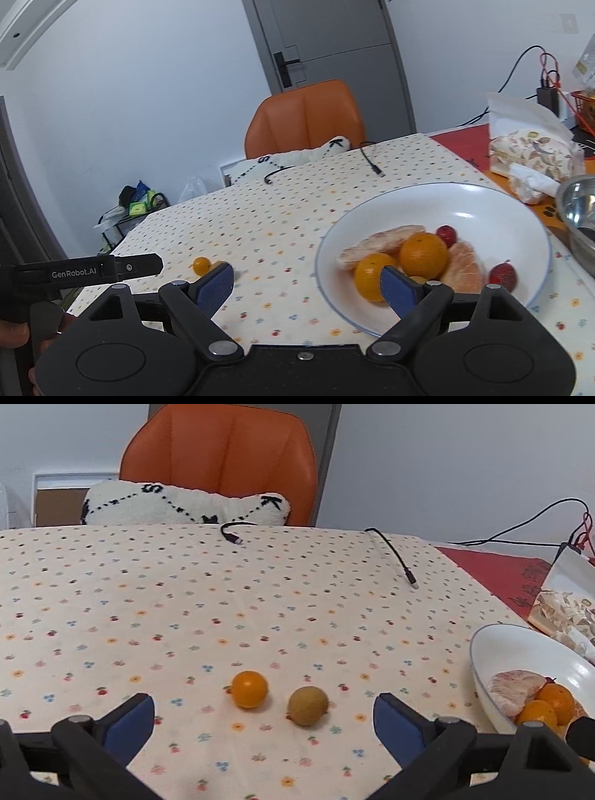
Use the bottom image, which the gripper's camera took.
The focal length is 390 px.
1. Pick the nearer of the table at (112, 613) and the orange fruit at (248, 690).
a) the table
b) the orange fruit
b) the orange fruit
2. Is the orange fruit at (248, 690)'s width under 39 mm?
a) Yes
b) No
a) Yes
